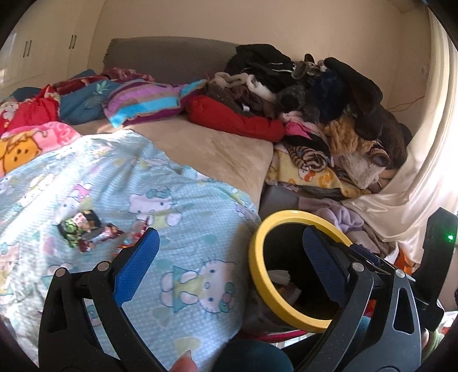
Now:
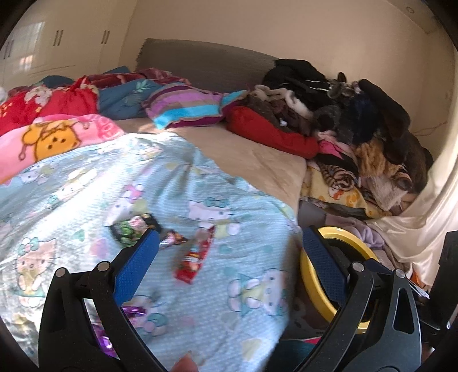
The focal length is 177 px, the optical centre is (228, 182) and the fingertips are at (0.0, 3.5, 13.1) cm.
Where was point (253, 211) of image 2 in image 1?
[197, 199]
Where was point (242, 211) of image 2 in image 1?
[185, 200]
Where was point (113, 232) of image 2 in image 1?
[60, 230]
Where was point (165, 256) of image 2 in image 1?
[101, 250]
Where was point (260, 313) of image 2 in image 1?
[197, 309]
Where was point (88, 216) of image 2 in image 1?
[43, 218]
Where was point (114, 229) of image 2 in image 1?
[61, 227]
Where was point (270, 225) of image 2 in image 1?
[216, 213]
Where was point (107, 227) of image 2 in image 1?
[55, 225]
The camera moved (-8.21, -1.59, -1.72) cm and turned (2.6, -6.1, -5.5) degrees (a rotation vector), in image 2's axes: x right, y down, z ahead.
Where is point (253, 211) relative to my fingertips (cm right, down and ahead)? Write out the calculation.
In image 1: (197, 199)
Lens distortion: small
With the camera's turn undone = (197, 199) rotated by (-2.6, 6.1, 5.5) degrees = (214, 205)
Disparity in x = 214 - 253 = -39 px
Pixels from centre = 214 - 228 = -14 px
Depth = (focal length × move right - pixels from centre × move ahead) / disparity = (177 × (-8.21) - (-14) × (-1.72)) / (-39) = (-1453.17 - 24.08) / (-39) = -1477.25 / (-39) = 37.9 cm
Right of the camera ≈ 5.4 cm
Down from the camera ≈ 6.4 cm
Offset = (right, down, depth) - fingertips = (5.4, 6.4, 37.9) - (0.0, 3.5, 13.1) = (5.4, 2.9, 24.8) cm
Is that point where the fingertips would close? no
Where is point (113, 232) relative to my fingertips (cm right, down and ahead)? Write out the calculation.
In image 1: (60, 230)
Lens distortion: too large to triangulate
Depth by eye ≈ 21.9 cm
Right of the camera ≈ -17.6 cm
Down from the camera ≈ 7.6 cm
Offset = (right, down, depth) - fingertips = (-17.6, 7.6, 21.9) - (0.0, 3.5, 13.1) = (-17.6, 4.1, 8.8) cm
Is that point where the fingertips would close? no
